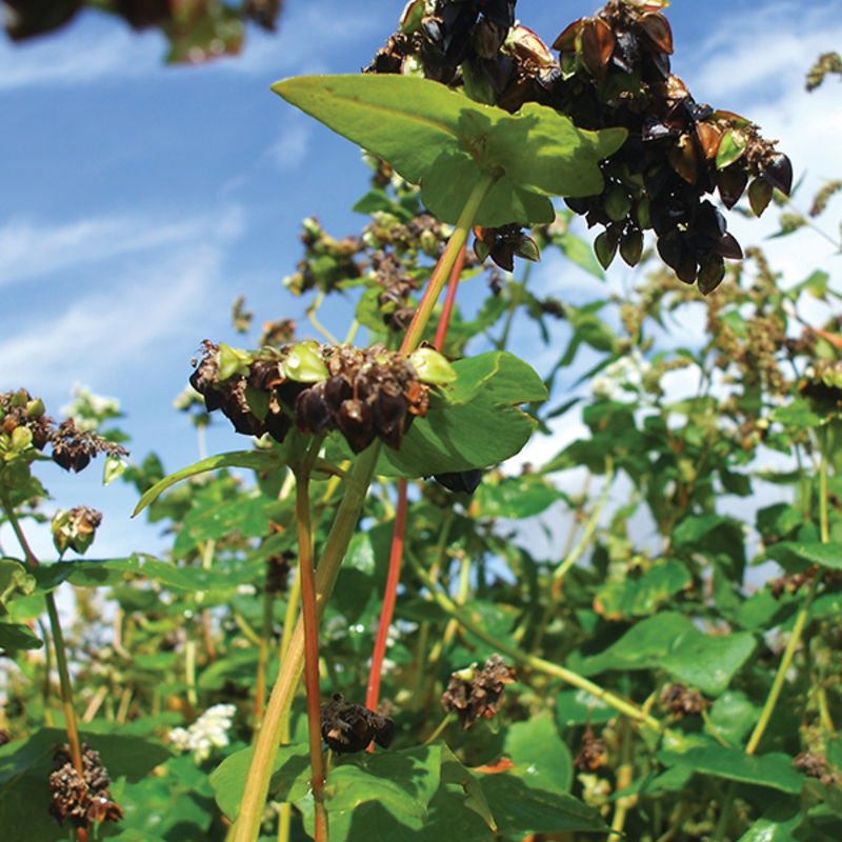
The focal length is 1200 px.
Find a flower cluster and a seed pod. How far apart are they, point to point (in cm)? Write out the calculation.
Flower cluster: pixel (321, 389), depth ≈ 13.9 cm
Seed pod: pixel (391, 418), depth ≈ 13.7 cm
Difference across the image ≈ 0.9 cm
Depth difference = 13.9 - 13.7 = 0.2 cm
Distance = √(difference across the image² + depth difference²) = √(0.9² + 0.2²) = 0.9 cm
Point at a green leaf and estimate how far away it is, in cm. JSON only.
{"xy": [461, 144], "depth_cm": 16.3}
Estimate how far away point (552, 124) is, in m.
0.15
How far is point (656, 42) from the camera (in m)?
0.15
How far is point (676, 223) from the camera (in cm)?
16.0
